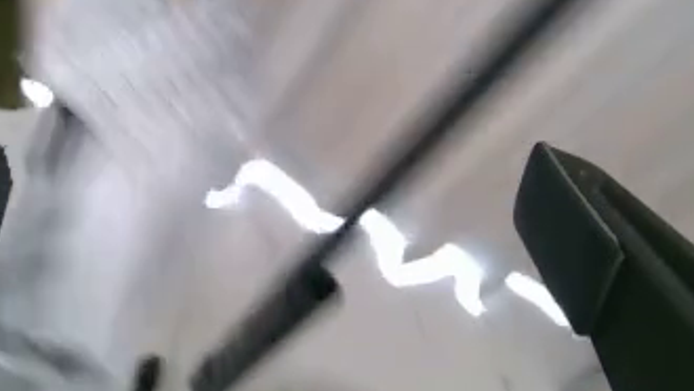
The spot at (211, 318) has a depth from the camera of 126.7 cm.
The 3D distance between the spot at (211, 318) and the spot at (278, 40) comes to 52.9 cm.
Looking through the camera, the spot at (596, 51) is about 113.0 cm away.
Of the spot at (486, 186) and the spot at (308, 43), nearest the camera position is the spot at (308, 43).
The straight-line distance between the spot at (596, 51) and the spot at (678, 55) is 11.3 cm.
